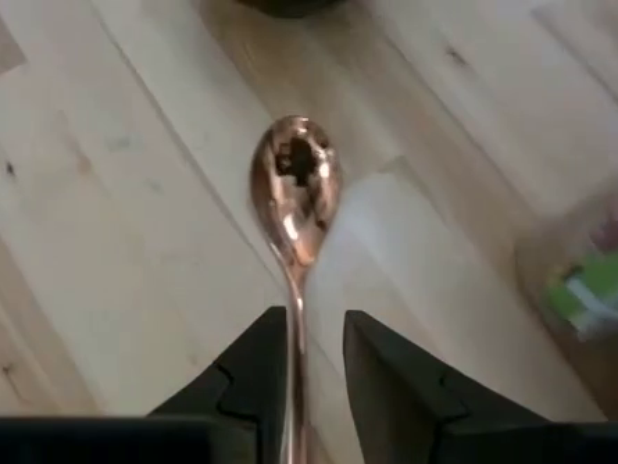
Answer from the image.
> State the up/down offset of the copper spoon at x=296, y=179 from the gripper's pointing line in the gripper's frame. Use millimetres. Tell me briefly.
Estimate: 15 millimeters up.
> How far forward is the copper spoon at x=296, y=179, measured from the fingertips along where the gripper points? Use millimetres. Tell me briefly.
Approx. 104 millimeters.
